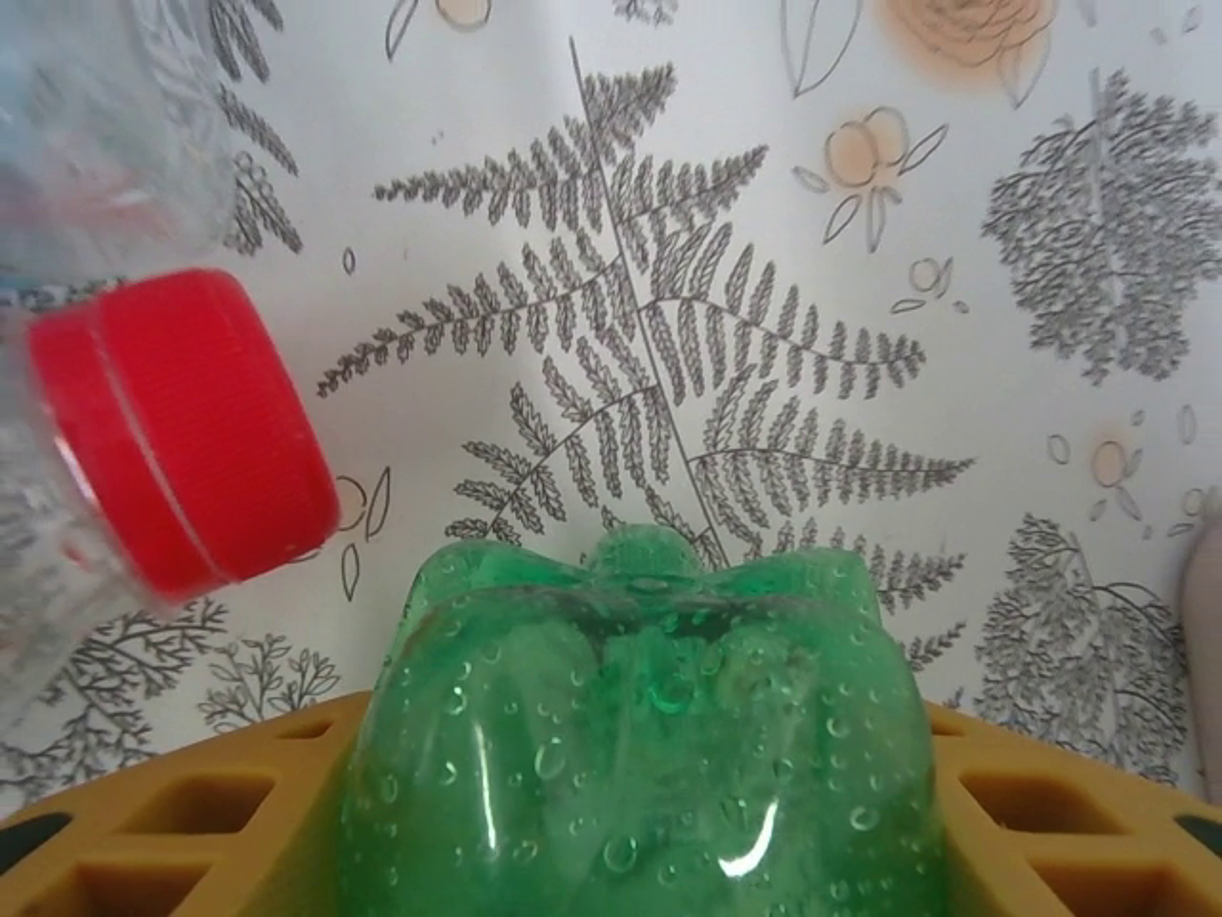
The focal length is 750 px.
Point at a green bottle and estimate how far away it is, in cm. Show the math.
Pixel: (638, 734)
Endpoints: (365, 721), (927, 721)
Size in the image = 927 - 365 = 562 px
Physical size ≈ 5.1 cm
Distance = focal length * physical size / size in the image = 750 * 5.1 / 562 = 6.8 cm
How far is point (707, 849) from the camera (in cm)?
6.0
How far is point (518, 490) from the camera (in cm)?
11.2
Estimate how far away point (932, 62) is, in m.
0.131
